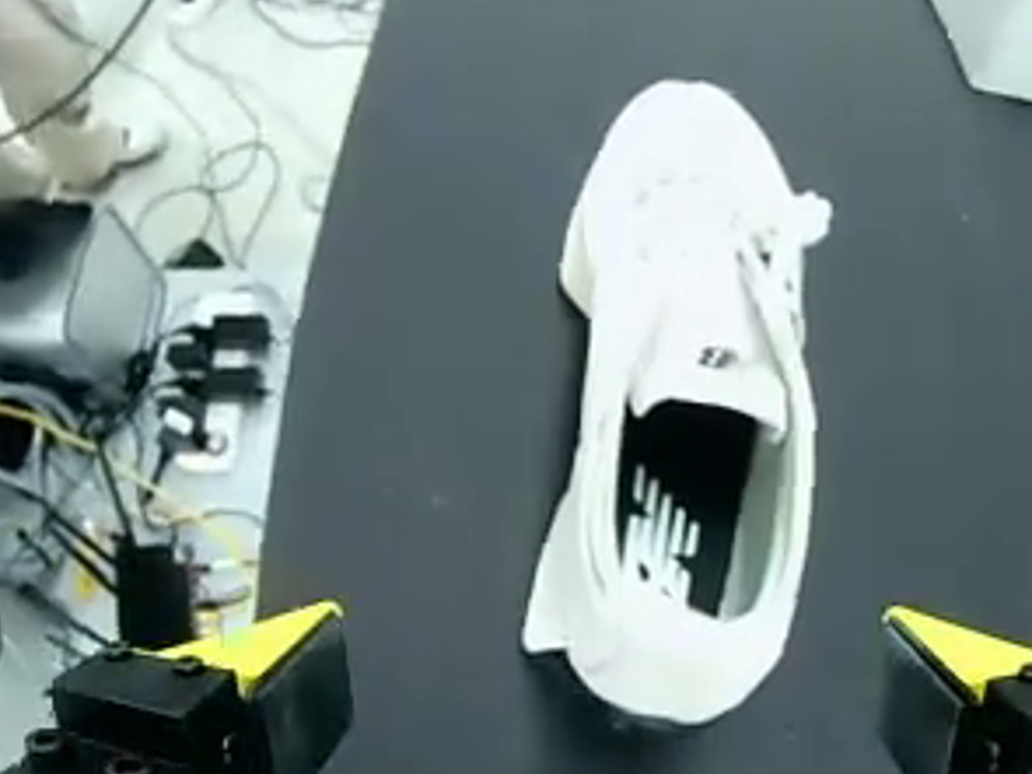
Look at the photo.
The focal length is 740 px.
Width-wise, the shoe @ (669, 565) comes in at 7 centimeters.
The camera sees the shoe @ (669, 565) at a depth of 26 centimeters.
